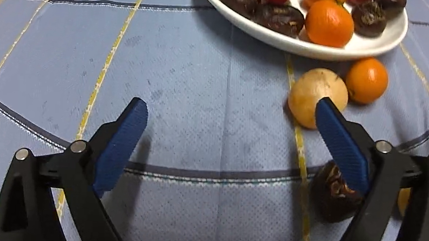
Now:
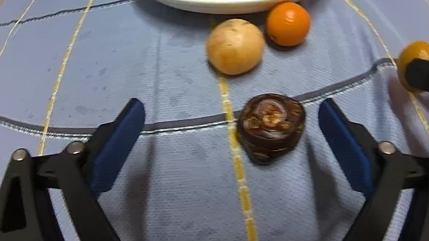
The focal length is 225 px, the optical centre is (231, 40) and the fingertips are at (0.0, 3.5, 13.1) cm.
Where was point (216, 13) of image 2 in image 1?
[295, 53]
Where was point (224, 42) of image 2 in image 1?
[315, 97]
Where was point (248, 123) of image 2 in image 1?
[332, 187]
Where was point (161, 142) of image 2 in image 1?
[230, 194]
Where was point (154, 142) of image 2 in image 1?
[221, 193]
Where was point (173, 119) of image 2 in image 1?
[245, 169]
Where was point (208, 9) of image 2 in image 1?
[289, 48]
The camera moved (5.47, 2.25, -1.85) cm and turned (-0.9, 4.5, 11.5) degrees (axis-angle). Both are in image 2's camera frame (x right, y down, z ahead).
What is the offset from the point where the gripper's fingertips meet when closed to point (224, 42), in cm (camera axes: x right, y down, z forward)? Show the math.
Same point in image 1: (315, 97)
Lens distortion: too large to triangulate
Depth ≈ 15.6 cm
Right of the camera = (x − centre x) × depth / focal length = (224 − 231) × 15.6 / 225 = -0.5 cm
Down from the camera = (y − centre y) × depth / focal length = (42 − 40) × 15.6 / 225 = 0.1 cm
Offset = (right, down, depth) − fingertips = (-0.5, 0.1, 15.6) − (0.0, 3.5, 13.1) = (-0.5, -3.4, 2.5) cm
Between the fingers? no
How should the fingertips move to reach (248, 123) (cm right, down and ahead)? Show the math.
Same point in image 1: (332, 187)
Lens distortion: too large to triangulate
Depth ≈ 12.3 cm
Right of the camera ≈ 1.0 cm
Down from the camera ≈ 4.8 cm
Offset = (right, down, depth) − fingertips = (1.0, 4.8, 12.3) − (0.0, 3.5, 13.1) = (1.0, 1.3, -0.8) cm
Between the fingers? maybe
